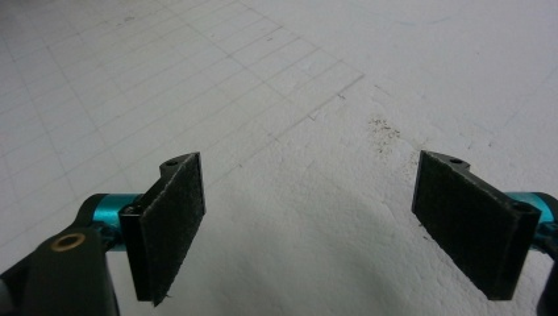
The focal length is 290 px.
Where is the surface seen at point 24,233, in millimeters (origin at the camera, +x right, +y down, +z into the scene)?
(-117, 35, 131)

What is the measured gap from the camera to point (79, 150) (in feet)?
0.52

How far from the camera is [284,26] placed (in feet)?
0.70

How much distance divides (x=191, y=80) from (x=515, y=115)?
18.6 cm

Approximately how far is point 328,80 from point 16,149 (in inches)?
7.30

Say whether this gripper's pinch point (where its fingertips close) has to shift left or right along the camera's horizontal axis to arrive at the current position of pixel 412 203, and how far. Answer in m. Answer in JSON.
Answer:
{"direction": "right", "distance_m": 0.047}

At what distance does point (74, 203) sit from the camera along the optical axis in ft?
0.45

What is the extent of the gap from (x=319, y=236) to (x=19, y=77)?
0.774 ft

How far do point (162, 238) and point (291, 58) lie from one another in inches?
5.98

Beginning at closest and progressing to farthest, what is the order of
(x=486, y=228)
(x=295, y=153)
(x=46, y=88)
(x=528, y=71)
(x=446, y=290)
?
(x=486, y=228), (x=446, y=290), (x=295, y=153), (x=528, y=71), (x=46, y=88)

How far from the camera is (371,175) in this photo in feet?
0.44

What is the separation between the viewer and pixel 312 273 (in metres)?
0.11

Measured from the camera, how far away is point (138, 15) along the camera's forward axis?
240 millimetres

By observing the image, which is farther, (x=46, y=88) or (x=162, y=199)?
(x=46, y=88)

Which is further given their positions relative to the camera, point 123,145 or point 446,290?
point 123,145

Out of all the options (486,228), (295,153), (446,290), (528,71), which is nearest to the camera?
(486,228)

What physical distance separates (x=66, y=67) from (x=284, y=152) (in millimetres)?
177

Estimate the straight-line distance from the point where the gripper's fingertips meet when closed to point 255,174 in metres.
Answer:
0.03

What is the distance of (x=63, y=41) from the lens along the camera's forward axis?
22.5cm

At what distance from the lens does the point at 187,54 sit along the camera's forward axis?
20.2 cm

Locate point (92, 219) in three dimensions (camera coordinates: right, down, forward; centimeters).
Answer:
(-4.7, 1.6, 7.2)

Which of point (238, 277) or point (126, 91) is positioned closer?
point (238, 277)

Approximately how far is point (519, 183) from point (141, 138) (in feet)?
0.62

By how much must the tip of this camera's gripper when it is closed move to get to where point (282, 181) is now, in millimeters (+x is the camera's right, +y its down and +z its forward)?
(-7, 5, 25)

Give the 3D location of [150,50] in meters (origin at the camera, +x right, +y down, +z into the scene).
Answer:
(-0.094, -0.078, 0.208)

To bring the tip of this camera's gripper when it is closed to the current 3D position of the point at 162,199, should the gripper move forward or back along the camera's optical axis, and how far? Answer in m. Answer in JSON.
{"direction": "back", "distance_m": 0.041}

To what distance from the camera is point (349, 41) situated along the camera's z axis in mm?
196
